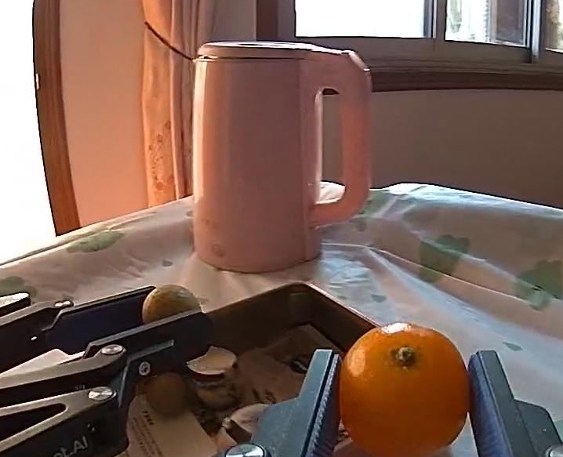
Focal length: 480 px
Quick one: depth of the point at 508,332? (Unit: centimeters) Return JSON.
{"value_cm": 32.4}

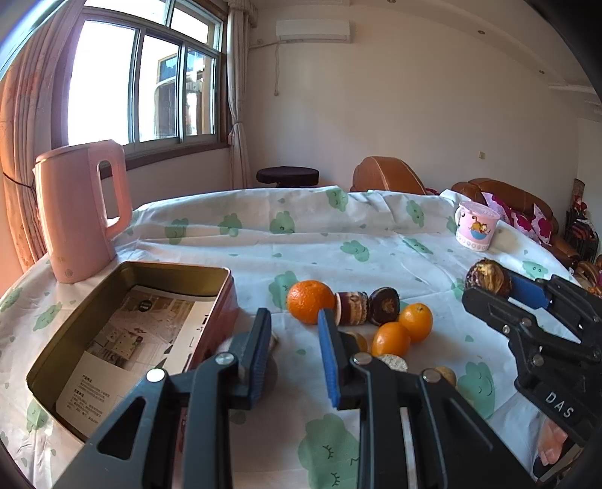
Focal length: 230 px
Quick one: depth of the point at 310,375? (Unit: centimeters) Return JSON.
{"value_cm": 16.8}

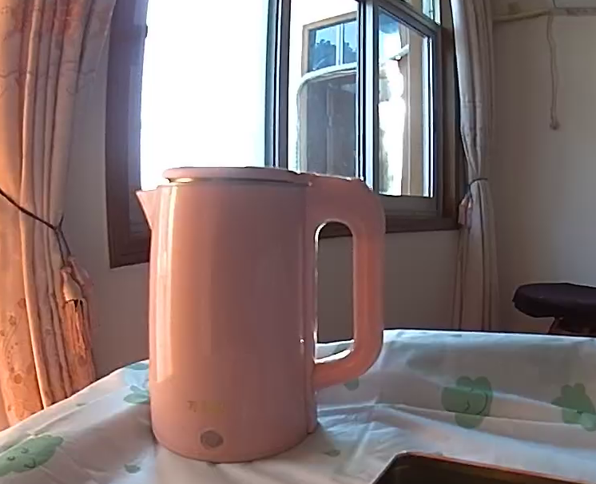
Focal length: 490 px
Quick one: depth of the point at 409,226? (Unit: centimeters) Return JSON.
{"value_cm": 204.6}

